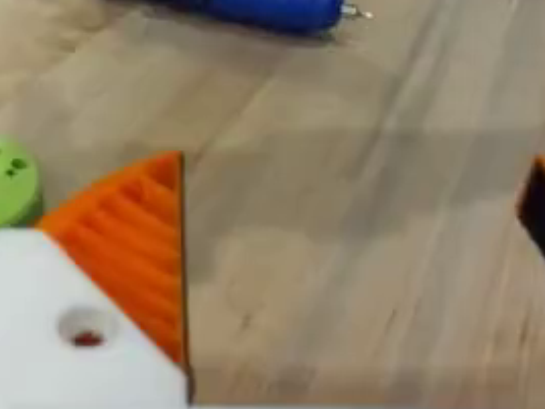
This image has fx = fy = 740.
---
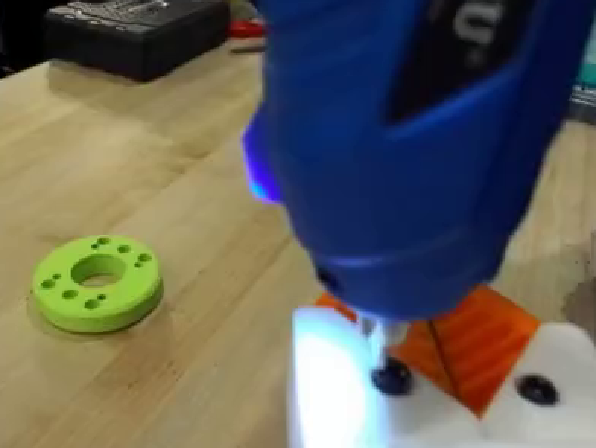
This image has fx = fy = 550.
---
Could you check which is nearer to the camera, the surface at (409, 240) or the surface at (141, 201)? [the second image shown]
the surface at (409, 240)
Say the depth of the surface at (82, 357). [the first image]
11.4 centimetres
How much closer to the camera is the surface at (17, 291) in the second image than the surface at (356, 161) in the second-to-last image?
8.9 centimetres
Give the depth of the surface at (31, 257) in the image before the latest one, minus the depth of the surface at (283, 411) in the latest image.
-20.2 centimetres
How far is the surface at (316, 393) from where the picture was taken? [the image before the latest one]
34.7 centimetres
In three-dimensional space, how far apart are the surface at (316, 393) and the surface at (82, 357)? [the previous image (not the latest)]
24.5 centimetres
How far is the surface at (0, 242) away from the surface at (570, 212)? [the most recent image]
52.6 centimetres
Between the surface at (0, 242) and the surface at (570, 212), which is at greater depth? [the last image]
the surface at (570, 212)
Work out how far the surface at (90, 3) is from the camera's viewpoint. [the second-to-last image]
59.2 centimetres
